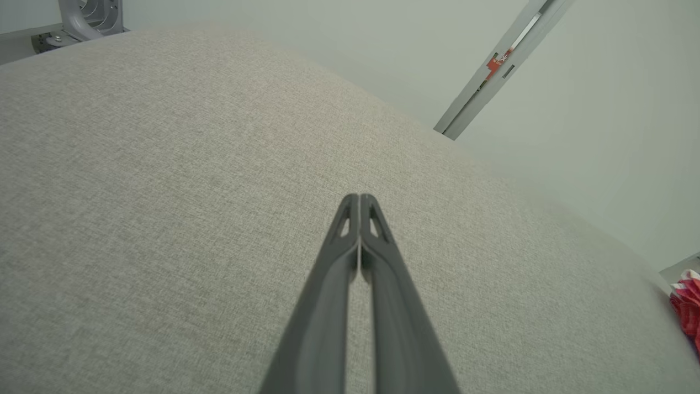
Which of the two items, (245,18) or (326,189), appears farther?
(245,18)

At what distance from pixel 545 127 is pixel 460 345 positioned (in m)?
0.74

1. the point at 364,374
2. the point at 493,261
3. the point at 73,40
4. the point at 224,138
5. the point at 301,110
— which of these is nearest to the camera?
the point at 364,374

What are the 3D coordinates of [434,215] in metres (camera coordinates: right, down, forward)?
(0.086, 0.018, 0.275)

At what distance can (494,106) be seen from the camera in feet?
2.31

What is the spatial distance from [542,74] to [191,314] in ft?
2.72

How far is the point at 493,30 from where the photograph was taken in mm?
598

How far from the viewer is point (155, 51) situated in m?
0.28

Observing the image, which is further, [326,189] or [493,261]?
[493,261]

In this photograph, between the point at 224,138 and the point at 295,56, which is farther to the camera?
the point at 295,56

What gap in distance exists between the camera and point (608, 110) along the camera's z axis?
648 millimetres

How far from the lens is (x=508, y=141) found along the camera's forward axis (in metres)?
0.75

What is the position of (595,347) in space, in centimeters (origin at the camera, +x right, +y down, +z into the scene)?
(24.3, 14.9, 25.6)

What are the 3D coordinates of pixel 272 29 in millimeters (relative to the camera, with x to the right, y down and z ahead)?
(-207, -451, 699)

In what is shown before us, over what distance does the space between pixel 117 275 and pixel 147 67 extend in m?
0.21

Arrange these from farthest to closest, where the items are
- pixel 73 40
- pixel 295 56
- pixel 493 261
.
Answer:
pixel 73 40 > pixel 295 56 > pixel 493 261

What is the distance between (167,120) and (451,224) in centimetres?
27.7

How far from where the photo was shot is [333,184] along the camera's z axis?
0.794ft

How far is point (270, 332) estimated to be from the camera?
0.507ft

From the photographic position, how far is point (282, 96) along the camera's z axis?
0.30 metres

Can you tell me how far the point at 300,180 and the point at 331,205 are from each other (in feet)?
0.11

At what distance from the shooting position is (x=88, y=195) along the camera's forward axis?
0.15m

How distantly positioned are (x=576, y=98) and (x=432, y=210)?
665mm
